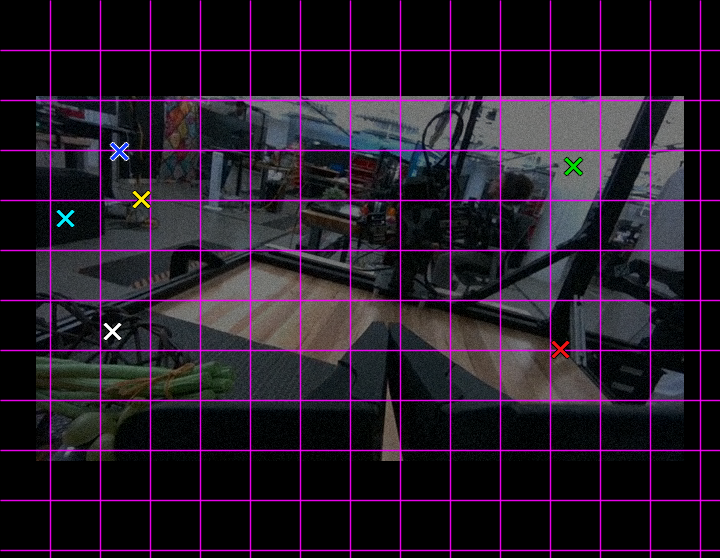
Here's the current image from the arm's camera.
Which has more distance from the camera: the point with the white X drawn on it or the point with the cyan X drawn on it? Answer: point with the cyan X drawn on it
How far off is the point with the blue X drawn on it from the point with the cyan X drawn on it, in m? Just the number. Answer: 1.57
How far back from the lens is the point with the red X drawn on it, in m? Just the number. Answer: 0.68
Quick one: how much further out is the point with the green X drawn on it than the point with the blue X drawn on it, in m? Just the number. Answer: 0.59
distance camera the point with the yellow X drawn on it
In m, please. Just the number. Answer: 4.23
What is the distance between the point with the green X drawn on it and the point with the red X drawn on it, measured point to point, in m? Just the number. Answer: 4.72
